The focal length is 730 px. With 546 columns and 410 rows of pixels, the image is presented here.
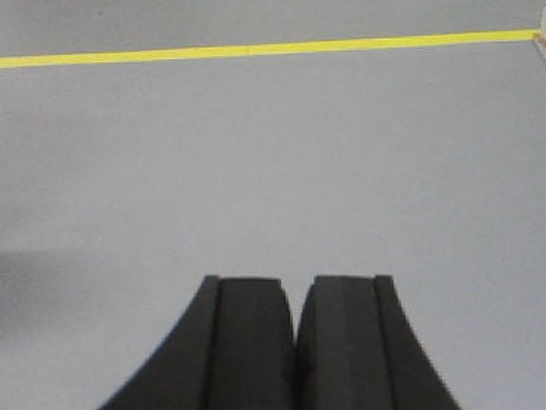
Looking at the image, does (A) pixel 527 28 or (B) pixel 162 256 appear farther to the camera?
(A) pixel 527 28

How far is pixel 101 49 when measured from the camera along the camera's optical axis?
2.002m

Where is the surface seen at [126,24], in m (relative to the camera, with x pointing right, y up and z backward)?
(-0.425, 0.523, -2.103)

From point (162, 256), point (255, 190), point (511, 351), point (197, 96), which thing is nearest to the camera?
point (511, 351)

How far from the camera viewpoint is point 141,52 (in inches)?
77.49

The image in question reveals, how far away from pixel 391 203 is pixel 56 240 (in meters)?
0.646

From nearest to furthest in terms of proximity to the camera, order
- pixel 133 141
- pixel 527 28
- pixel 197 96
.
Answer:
pixel 133 141, pixel 197 96, pixel 527 28

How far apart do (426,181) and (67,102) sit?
2.950ft

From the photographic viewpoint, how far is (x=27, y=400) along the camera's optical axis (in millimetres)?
1164

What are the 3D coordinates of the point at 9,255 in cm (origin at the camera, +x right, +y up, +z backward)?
(-49.2, -9.2, -141.1)

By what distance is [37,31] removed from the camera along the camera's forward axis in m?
2.109

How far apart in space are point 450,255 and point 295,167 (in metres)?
0.389

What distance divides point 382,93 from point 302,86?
0.199 m

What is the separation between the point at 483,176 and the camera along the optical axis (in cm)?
147.3

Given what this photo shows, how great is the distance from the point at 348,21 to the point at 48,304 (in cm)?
116.0

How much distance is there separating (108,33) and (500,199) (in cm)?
121.7

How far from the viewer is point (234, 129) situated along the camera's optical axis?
1662mm

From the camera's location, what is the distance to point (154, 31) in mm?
2058

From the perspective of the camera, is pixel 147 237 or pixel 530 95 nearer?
pixel 147 237

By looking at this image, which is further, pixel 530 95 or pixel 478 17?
pixel 478 17

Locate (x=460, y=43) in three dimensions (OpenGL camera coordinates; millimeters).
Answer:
(491, 421, -1874)

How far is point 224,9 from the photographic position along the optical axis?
2.137 metres

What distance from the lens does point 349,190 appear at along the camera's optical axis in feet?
4.830
